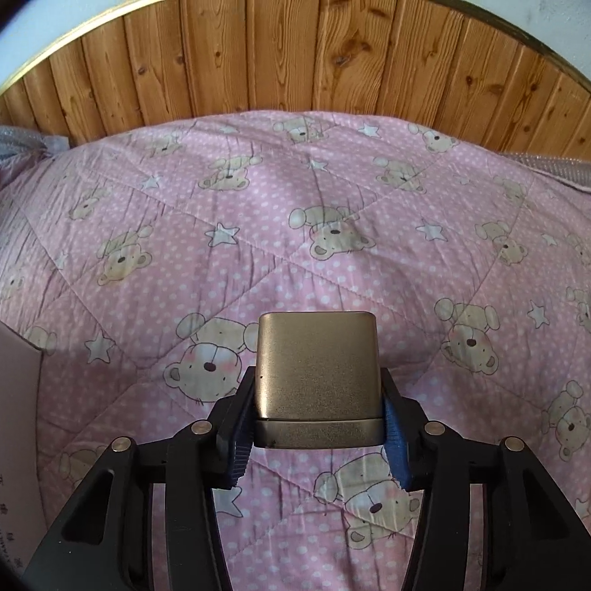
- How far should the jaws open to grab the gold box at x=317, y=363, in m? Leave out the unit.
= 0.047
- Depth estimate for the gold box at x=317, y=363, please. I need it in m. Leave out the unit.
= 0.102
